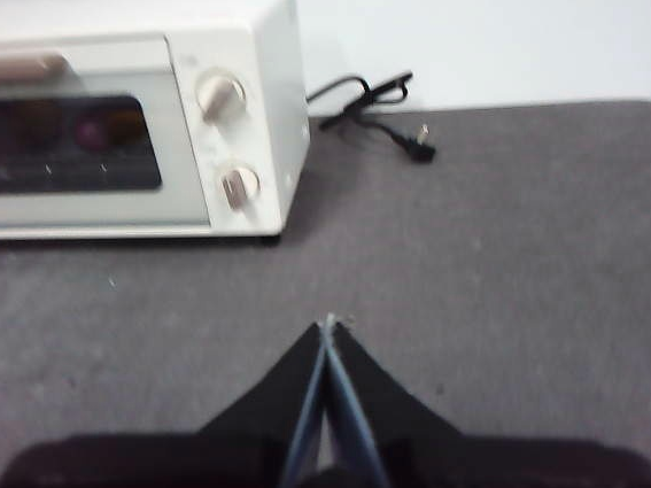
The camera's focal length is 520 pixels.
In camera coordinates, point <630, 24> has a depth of 67 centimetres.
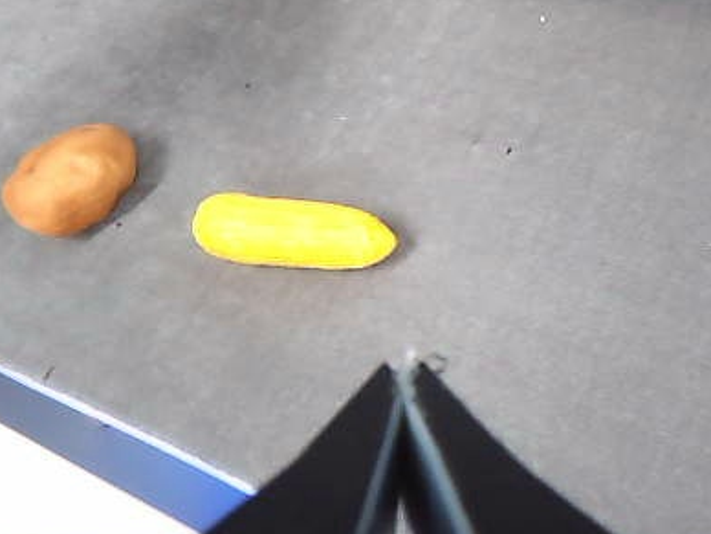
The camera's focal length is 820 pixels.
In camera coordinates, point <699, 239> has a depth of 46 centimetres.
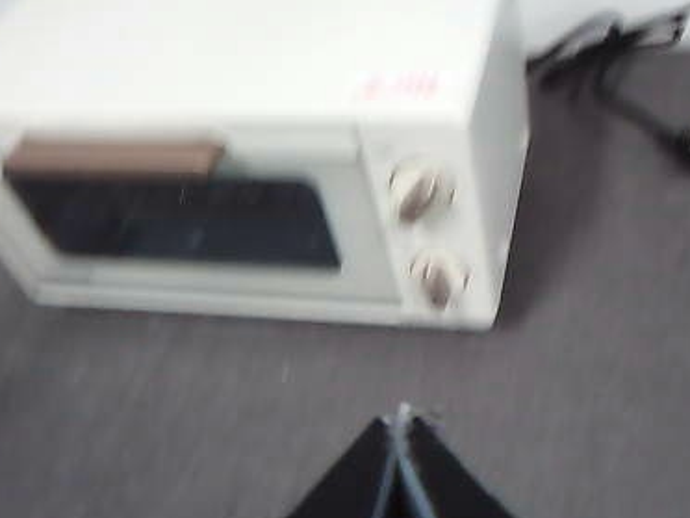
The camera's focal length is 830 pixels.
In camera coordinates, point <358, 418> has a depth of 55 centimetres.
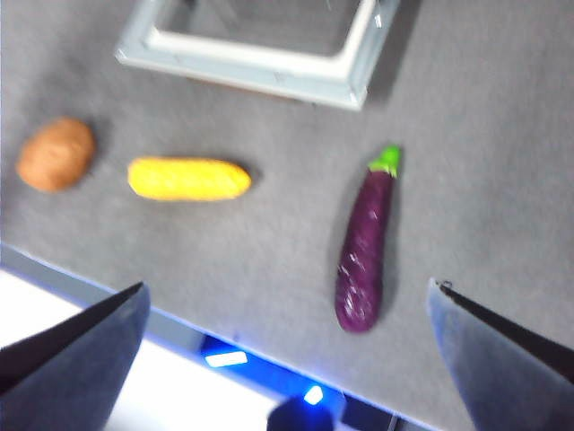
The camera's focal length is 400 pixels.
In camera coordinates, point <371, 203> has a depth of 34 centimetres.
